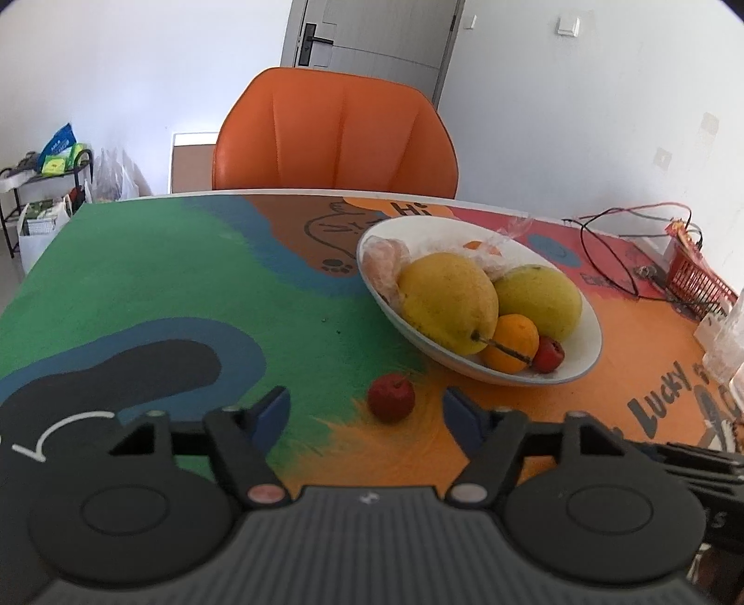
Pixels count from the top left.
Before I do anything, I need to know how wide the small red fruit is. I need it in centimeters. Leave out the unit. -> 2.7
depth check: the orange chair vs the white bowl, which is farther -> orange chair
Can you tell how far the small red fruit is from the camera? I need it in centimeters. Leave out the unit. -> 17.7
